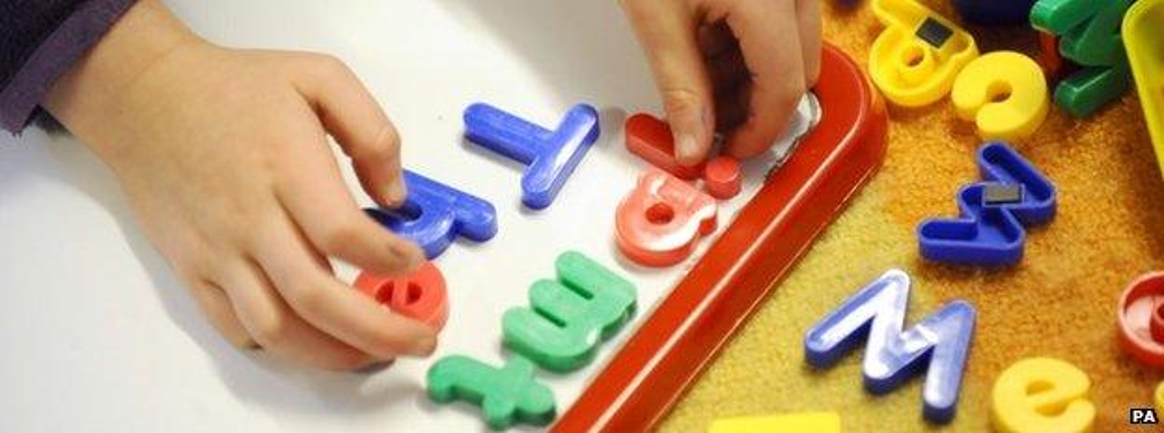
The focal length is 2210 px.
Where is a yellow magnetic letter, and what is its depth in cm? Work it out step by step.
Location: (1002, 96)
Edges: (954, 83), (1049, 107)
Size in pixels = √((1049 - 954)² + (107 - 83)²) = 98 px
Actual size ≈ 2.6 cm
Depth = focal length × actual size / size in pixels = 2210 × 2.6 / 98 = 58.6 cm
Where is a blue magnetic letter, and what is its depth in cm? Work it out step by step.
Location: (898, 344)
Edges: (825, 318), (965, 366)
Size in pixels = √((965 - 825)² + (366 - 318)²) = 148 px
Actual size ≈ 3.6 cm
Depth = focal length × actual size / size in pixels = 2210 × 3.6 / 148 = 53.8 cm
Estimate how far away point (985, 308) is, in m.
0.543
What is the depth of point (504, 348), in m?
0.546
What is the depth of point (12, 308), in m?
0.574
